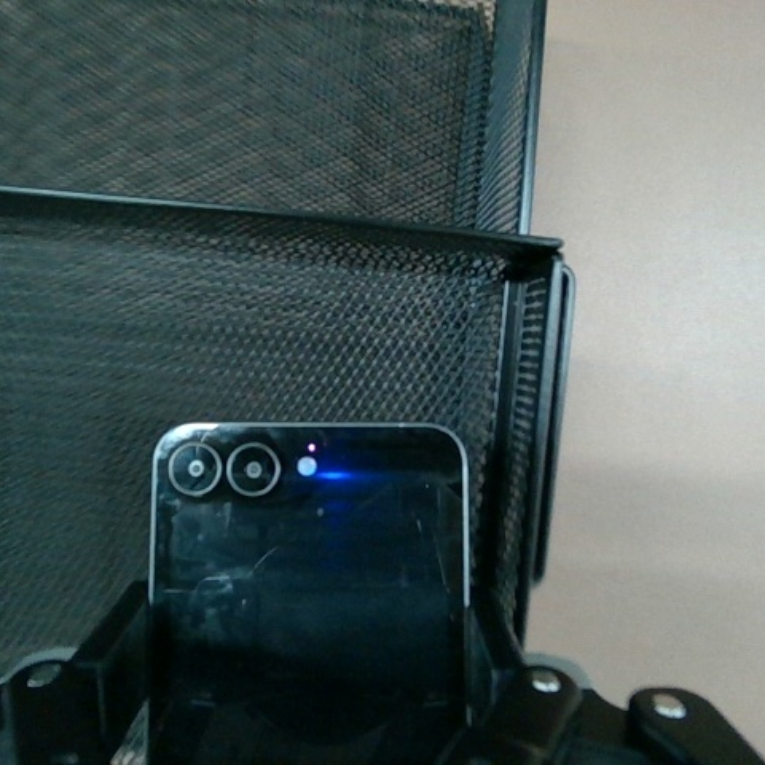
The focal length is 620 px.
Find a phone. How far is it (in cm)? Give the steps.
Position in the image: (309, 593)
Edges: (150, 593), (467, 595)
Span in pixels = √((467 − 150)² + (595 − 593)²) = 317 px
Actual span ≈ 7.3 cm
Depth = focal length × actual span / span in pixels = 620 × 7.3 / 317 = 14.3 cm
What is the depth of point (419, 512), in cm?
14.3
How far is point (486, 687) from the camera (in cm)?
12.4
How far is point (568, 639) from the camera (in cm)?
30.8
